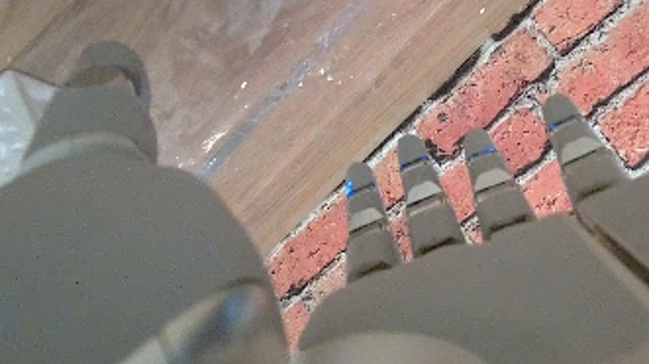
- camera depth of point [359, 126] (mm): 480
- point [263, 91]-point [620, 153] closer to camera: point [263, 91]
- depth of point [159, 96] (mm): 258
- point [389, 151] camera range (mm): 565
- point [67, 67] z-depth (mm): 212
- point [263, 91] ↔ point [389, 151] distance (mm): 283
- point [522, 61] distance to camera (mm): 486
